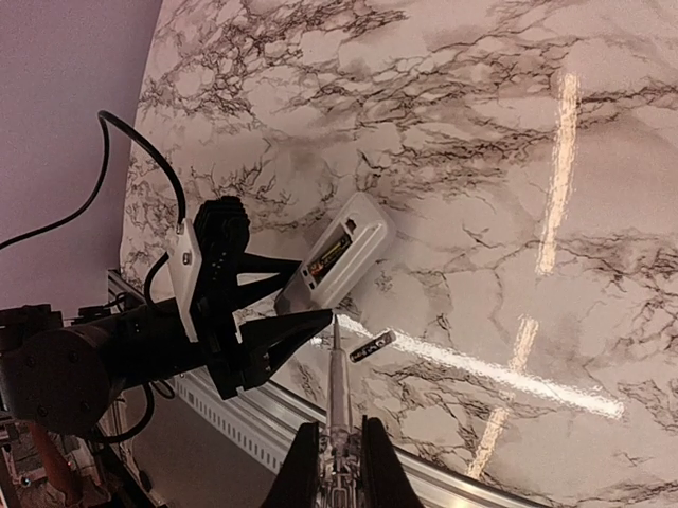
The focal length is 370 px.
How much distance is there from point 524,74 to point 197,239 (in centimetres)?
25.1

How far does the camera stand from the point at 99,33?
1.765ft

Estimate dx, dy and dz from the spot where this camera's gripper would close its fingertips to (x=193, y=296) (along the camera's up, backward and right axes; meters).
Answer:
(0.024, -0.114, -0.085)

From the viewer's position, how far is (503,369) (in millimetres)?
242

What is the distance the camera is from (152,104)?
1.823 feet

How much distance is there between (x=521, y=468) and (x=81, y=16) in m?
0.94

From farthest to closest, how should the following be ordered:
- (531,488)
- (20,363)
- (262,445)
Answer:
(262,445) > (531,488) > (20,363)

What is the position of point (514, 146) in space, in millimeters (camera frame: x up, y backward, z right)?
(75, -233, 132)

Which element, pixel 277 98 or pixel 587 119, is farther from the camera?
pixel 277 98

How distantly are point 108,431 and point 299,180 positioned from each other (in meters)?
0.97

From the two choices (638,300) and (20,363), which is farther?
(638,300)

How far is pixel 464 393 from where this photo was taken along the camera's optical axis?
26.1cm

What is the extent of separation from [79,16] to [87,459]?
54.26 inches

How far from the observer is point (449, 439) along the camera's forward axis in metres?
0.27

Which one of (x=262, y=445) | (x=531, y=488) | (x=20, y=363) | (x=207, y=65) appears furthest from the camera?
(x=207, y=65)

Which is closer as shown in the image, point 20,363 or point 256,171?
point 20,363

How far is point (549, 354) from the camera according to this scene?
22.2 centimetres

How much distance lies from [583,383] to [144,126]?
70.5 cm

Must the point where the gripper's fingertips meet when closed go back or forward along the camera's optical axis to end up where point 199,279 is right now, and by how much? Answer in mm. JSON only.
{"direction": "forward", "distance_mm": 108}

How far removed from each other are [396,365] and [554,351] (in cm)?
13.1

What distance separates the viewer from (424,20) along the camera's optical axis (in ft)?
0.87

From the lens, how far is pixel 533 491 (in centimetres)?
22.1

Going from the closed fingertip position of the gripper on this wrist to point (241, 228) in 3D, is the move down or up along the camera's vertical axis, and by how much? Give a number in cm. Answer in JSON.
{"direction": "up", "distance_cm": 6.4}

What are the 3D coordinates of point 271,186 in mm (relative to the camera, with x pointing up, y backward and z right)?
(68, -377, -62)

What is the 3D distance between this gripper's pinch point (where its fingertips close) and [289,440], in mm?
331

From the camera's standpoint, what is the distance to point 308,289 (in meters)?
0.28

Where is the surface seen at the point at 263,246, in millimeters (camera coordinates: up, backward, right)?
(6, -387, -72)
